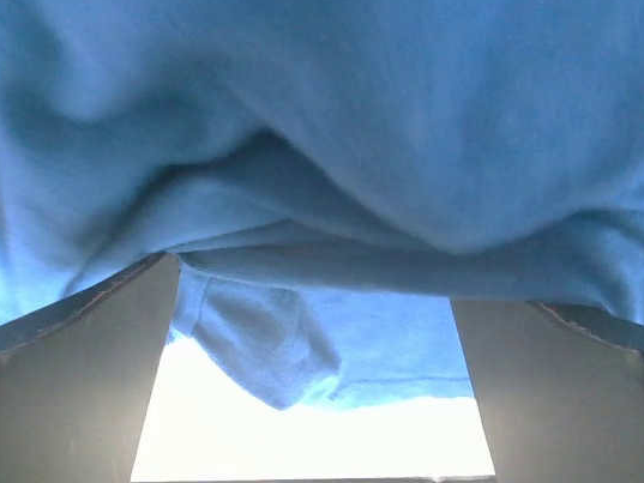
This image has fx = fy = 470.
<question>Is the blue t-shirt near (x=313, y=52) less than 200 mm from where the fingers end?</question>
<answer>yep</answer>
